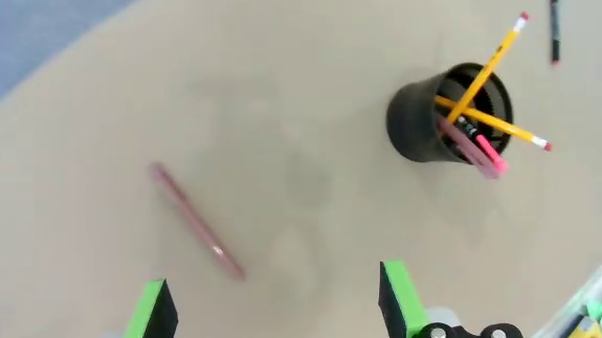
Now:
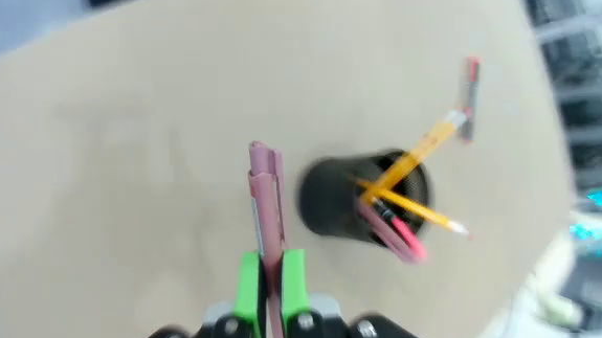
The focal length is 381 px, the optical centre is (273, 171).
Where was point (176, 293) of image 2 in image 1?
[275, 222]
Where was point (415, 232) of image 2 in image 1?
[499, 150]
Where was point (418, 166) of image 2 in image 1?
[494, 80]
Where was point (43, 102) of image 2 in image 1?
[139, 63]
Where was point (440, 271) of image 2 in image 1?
[539, 199]
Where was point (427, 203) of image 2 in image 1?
[510, 119]
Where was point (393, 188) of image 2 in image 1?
[475, 106]
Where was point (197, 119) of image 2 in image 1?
[282, 60]
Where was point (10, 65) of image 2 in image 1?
[105, 37]
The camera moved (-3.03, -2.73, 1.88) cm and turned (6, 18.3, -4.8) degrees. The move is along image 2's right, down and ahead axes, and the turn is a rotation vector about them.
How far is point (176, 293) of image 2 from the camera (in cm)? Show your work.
Same point in image 1: (275, 222)
Lens distortion: too large to triangulate
Depth by eye ~ 32.2 cm
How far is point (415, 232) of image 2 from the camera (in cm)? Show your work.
Same point in image 1: (499, 150)
Lens distortion: too large to triangulate
Depth by eye ~ 31.6 cm
